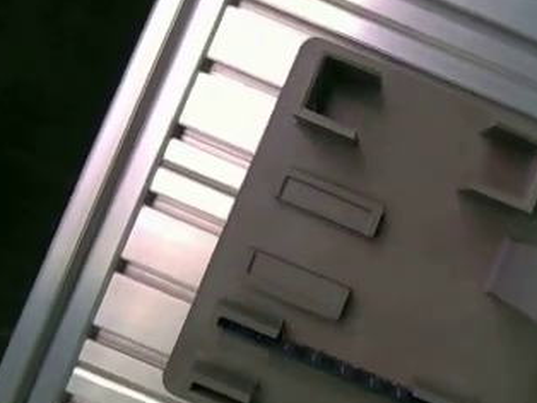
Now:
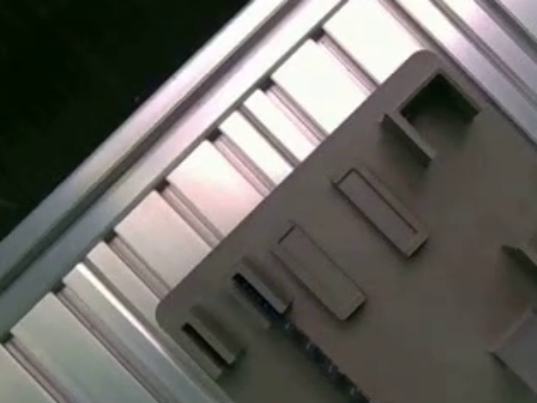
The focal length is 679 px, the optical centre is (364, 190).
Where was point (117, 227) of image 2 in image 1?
[95, 321]
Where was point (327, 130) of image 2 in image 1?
[251, 150]
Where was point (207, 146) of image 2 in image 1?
[147, 210]
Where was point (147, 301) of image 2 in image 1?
[152, 376]
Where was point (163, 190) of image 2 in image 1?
[124, 269]
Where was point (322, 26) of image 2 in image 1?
[207, 55]
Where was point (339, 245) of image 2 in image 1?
[305, 251]
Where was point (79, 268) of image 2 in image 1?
[77, 373]
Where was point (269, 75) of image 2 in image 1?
[177, 121]
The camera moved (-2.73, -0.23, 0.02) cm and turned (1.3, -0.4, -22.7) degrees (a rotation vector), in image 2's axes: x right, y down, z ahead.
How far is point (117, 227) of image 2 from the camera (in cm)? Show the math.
In image 1: (95, 321)
Lens distortion: small
Without the rotation = (95, 321) rotated by (-1.3, 0.4, 22.7) degrees = (67, 223)
Parallax in x = 67 - 117 = -50 px
Pixels from centre = 67 - 364 = -297 px
Depth = (focal length * move right - pixels from centre * move ahead) / parallax = (679 * (-2.73) - (-297) * 0.02) / (-50) = (-1853.67 - (-5.94)) / (-50) = -1847.73 / (-50) = 37.0 cm
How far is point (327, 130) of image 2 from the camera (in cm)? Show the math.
In image 1: (251, 150)
Lens distortion: small
Without the rotation = (251, 150) rotated by (-1.3, 0.4, 22.7) degrees = (277, 126)
Parallax in x = 277 - 327 = -50 px
Pixels from centre = 277 - 364 = -87 px
Depth = (focal length * move right - pixels from centre * move ahead) / parallax = (679 * (-2.73) - (-87) * 0.02) / (-50) = (-1853.67 - (-1.74)) / (-50) = -1851.93 / (-50) = 37.0 cm
